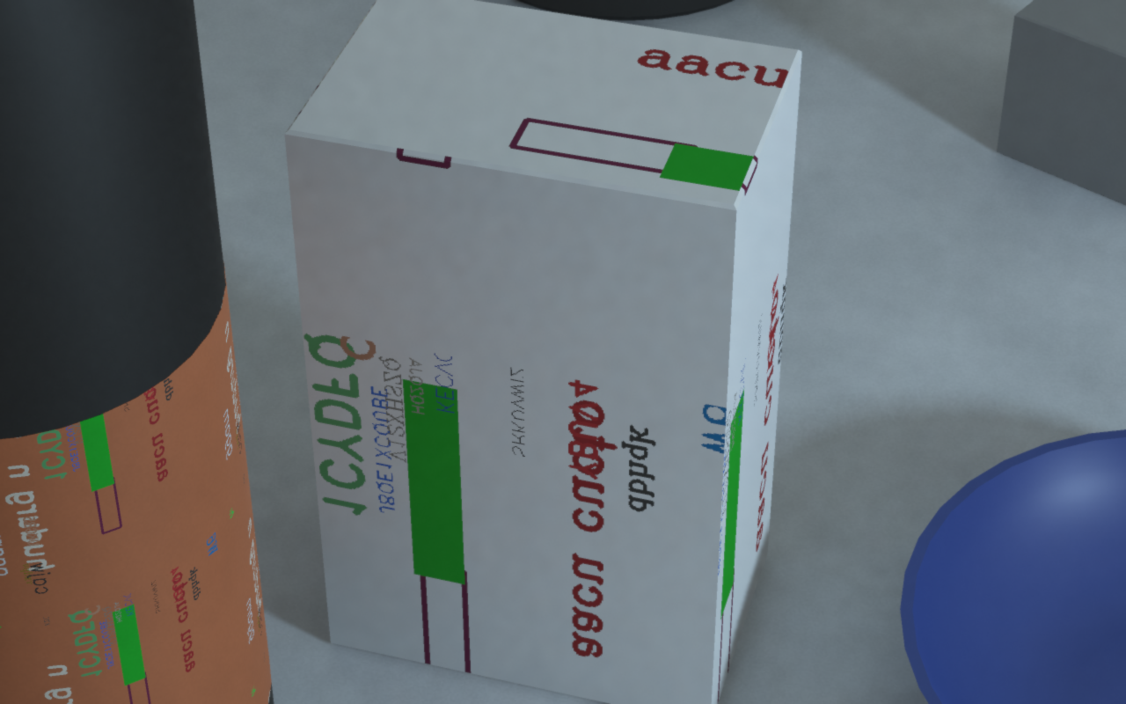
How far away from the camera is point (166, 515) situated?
48.2 cm

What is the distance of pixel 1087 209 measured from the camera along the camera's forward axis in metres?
0.770

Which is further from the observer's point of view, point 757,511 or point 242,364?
point 242,364

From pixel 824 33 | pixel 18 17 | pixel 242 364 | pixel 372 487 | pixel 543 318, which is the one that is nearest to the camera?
pixel 18 17

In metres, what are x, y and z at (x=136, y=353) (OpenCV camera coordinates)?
(-0.079, 0.000, 0.455)

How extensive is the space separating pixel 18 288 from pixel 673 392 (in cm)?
16.2

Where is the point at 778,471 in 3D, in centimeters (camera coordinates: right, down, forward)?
(6.0, 3.3, 67.5)

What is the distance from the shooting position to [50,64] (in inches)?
16.09

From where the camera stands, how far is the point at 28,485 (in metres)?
0.459

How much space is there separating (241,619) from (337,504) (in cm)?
7.2

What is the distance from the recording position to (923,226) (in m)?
0.763

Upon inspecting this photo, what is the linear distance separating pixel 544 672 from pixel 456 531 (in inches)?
1.87

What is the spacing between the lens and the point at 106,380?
45.3 centimetres

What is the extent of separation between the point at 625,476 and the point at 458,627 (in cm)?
7.4

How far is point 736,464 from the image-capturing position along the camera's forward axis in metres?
0.566

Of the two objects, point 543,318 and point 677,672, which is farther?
point 677,672

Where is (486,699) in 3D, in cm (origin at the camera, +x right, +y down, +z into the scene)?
(-1.9, 8.7, 60.9)

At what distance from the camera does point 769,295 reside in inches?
22.36

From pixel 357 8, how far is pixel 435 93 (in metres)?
0.340

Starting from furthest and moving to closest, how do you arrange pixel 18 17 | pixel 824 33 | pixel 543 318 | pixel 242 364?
pixel 824 33
pixel 242 364
pixel 543 318
pixel 18 17

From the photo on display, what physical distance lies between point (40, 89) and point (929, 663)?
0.274 metres

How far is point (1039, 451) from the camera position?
632mm
